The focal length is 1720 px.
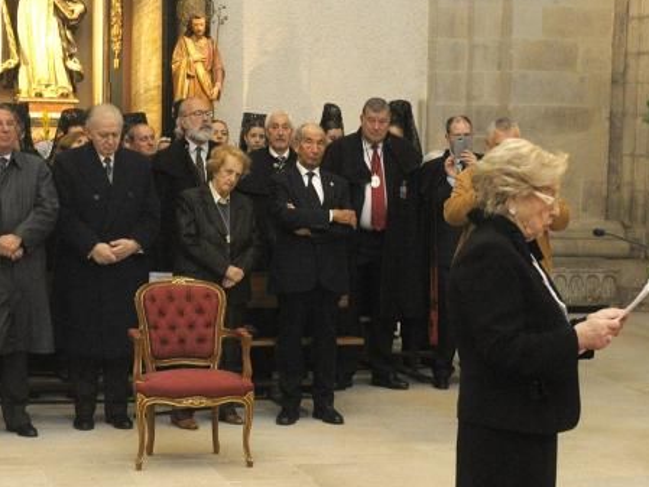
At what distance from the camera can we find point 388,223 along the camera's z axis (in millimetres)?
11136

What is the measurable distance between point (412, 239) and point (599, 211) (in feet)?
17.6

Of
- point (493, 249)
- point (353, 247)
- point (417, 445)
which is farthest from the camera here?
point (353, 247)

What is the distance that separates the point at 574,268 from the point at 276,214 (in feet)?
21.2

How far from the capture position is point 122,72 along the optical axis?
1577 centimetres

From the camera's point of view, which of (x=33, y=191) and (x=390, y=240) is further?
(x=390, y=240)

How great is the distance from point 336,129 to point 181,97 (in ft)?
8.42

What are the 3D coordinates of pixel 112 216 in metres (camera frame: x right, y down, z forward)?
(-1.16, -0.15, 9.41)

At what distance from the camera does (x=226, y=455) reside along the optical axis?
28.3ft

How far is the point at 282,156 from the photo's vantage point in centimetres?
1083

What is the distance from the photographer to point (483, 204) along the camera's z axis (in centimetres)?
477

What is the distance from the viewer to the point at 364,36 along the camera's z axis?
54.5ft

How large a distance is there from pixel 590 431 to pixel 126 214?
2856mm

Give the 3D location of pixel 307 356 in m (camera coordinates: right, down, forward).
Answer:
(-0.11, 0.71, 10.85)

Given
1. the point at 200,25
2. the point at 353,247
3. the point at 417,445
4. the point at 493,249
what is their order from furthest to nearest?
the point at 200,25 → the point at 353,247 → the point at 417,445 → the point at 493,249

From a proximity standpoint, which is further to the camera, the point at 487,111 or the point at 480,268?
the point at 487,111

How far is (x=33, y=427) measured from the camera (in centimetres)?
924

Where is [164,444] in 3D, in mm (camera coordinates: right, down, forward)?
(-834, 1043, 8911)

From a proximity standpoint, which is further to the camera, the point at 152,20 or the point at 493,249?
the point at 152,20

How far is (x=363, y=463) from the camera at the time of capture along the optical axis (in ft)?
28.0

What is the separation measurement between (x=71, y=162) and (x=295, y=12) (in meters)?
7.40

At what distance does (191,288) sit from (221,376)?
70cm

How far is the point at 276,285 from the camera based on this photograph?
979cm
